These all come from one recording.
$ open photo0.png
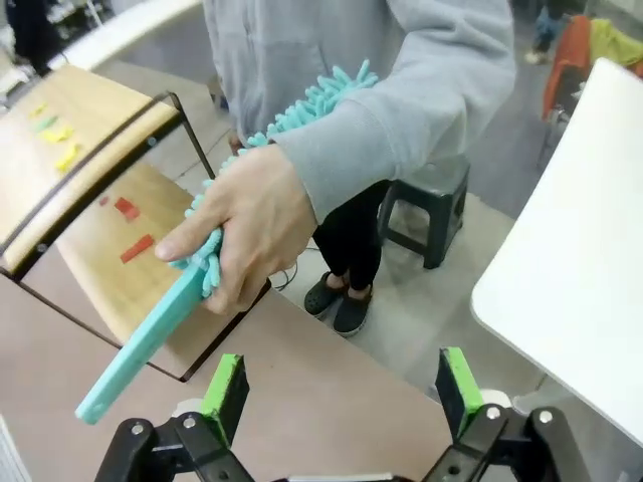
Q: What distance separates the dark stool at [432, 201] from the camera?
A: It's about 4.0 feet away.
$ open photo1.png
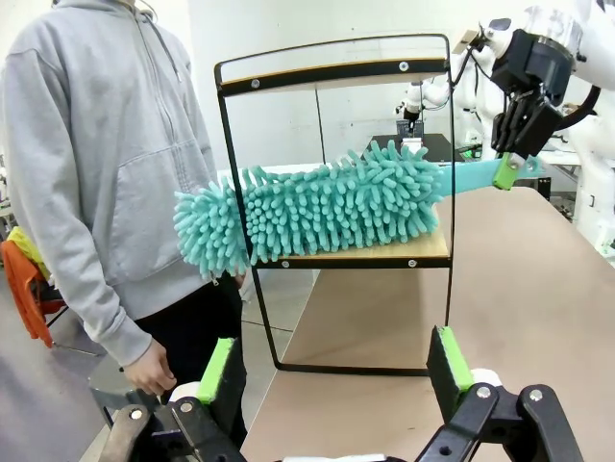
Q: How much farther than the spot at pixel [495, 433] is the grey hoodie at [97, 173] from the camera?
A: Around 1.3 feet, I think.
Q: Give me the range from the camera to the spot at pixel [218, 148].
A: About 6.8 feet.
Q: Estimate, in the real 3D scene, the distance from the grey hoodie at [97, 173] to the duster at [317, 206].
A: I'd say 1.2 feet.
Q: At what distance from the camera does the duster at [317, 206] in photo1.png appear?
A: 1.1 feet.
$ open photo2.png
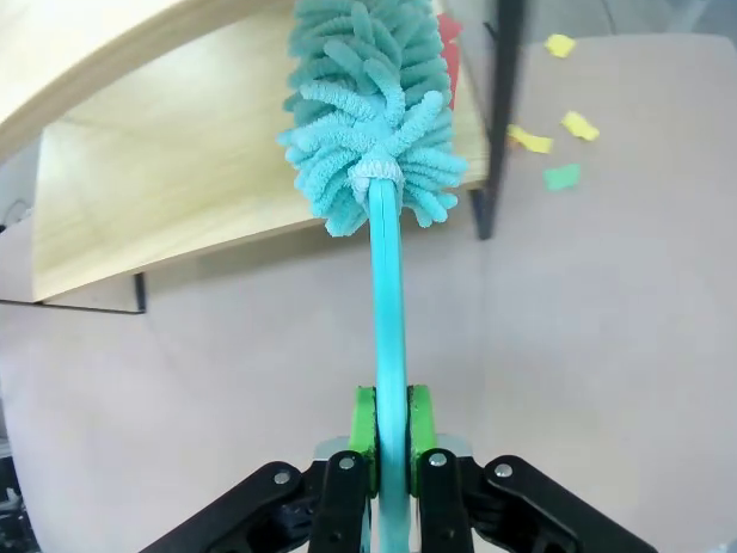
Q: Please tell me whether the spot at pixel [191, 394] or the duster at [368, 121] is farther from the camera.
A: The spot at pixel [191, 394], it's more distant.
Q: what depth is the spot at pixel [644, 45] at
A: It's 1.2 feet away.
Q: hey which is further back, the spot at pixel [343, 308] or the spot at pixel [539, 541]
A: That's the spot at pixel [343, 308].
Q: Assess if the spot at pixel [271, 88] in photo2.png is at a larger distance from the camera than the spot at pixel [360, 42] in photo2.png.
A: Yes
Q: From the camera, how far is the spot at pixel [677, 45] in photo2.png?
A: About 1.2 feet from the camera.
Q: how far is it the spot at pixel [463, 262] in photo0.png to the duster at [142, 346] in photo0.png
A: It comes to 4.9 feet.
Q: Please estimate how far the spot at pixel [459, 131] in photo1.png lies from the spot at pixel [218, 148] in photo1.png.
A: Somewhere around 6.1 feet.
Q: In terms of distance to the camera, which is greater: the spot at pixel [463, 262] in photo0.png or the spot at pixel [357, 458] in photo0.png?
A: The spot at pixel [463, 262] in photo0.png is deeper.
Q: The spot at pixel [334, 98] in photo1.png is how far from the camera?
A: 11.0 feet from the camera.
